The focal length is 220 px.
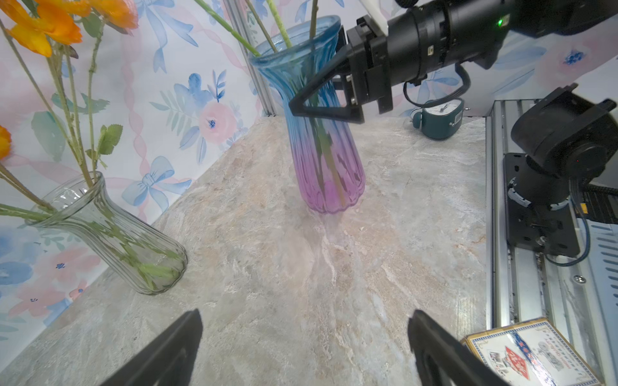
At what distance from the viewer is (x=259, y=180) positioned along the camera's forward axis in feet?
1.858

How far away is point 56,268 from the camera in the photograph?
0.459m

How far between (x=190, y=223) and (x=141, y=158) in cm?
21.1

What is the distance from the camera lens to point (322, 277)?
353 mm

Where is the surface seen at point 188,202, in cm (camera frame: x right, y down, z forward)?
(-31.5, 1.5, 58.8)

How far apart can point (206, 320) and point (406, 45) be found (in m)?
0.438

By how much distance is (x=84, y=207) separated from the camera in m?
0.293

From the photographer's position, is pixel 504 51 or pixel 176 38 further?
pixel 176 38

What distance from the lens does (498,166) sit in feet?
1.339

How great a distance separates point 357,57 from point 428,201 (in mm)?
298

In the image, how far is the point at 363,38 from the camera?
199mm

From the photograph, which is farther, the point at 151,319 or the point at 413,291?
the point at 151,319

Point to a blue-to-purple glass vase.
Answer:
(329,174)

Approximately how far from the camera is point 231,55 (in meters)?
0.710

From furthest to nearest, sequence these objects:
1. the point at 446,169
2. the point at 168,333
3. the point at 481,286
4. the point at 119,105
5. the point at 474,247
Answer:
the point at 119,105, the point at 446,169, the point at 474,247, the point at 481,286, the point at 168,333

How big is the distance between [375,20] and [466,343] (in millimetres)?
334

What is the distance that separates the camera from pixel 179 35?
22.62 inches

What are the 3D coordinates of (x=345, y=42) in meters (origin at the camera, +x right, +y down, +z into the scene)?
(0.045, -0.158, 0.236)
